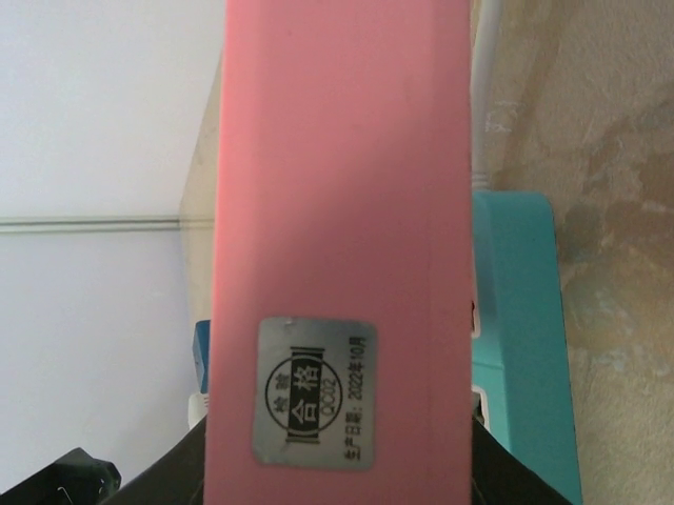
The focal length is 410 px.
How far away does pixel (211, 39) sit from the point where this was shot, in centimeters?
51.6 centimeters
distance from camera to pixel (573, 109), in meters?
0.133 meters
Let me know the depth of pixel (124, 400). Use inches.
33.1 inches
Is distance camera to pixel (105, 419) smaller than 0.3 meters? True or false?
false
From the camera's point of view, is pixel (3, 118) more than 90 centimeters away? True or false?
false
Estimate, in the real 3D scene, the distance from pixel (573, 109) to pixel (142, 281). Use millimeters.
959 millimeters
